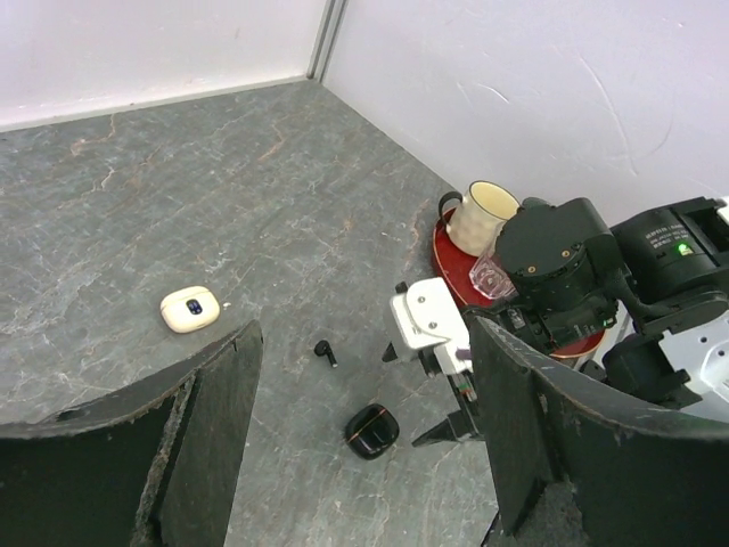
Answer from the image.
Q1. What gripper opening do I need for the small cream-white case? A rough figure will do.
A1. around 52 millimeters

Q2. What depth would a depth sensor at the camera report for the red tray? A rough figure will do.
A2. around 675 millimeters

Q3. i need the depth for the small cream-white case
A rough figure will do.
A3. around 442 millimeters

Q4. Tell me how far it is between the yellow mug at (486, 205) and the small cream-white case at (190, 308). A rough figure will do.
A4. around 438 millimeters

